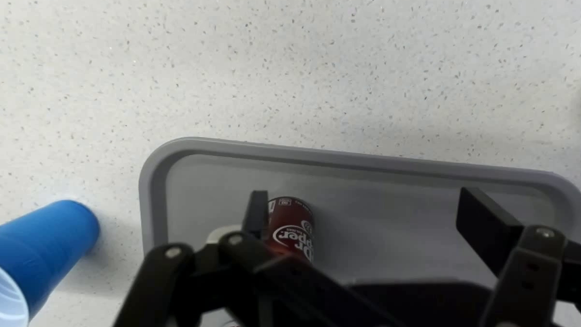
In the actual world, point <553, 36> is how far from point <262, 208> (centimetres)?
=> 28.6 centimetres
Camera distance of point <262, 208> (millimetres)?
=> 139 millimetres
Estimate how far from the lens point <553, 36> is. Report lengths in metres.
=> 0.280 metres
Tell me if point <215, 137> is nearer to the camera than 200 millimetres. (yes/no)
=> no
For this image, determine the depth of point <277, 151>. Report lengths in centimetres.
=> 30.7 centimetres
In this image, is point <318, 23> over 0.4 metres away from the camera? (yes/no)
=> no
